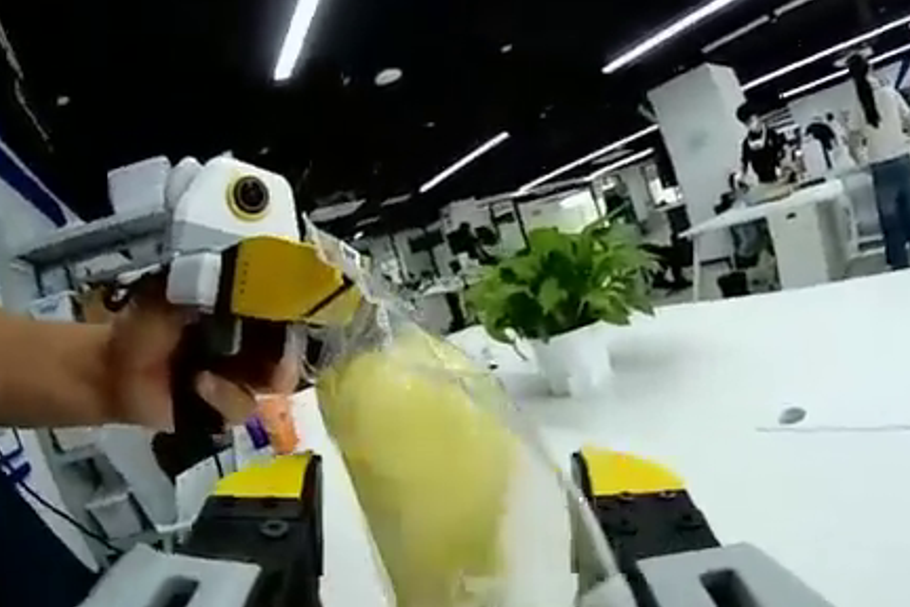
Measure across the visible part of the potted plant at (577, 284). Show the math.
True span ≈ 29.4 cm
Opposite edges: (527, 341), (629, 228)
Apparent span = √((629 - 527)² + (341 - 228)²) = 152 px
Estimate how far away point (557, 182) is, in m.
5.667
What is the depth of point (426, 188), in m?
6.015
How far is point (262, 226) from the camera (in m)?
0.233
